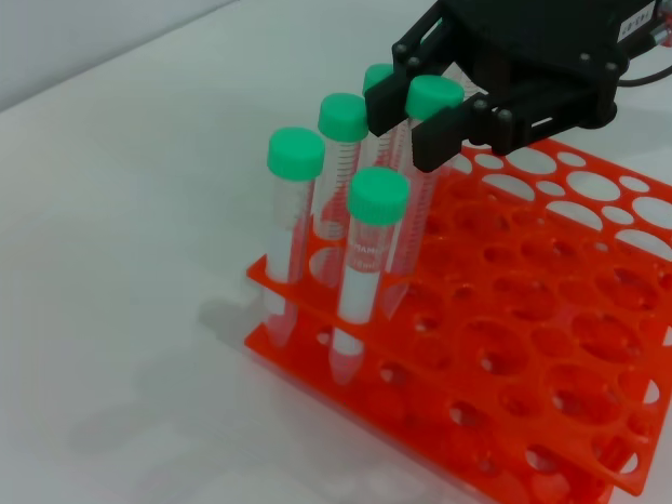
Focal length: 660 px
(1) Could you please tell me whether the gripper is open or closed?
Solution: Closed around a green-capped tube.
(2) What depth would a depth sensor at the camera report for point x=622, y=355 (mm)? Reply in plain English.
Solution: The distance from the camera to point x=622, y=355 is 272 mm.
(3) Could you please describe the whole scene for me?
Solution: A red rack with many round holes sits on a plain, pale surface, holding several clear tubes with green caps. A black gripper reaches in from the top right, with its fingers around one of the capped tubes. Some of the tubes have a white section on their sides, and others have printed markings.
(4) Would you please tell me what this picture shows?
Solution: It shows a black gripper at a green-capped clear tube in a red rack that holds several similar tubes.
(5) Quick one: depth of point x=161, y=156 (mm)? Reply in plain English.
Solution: The estimated depth of point x=161, y=156 from the camera is 408 mm.
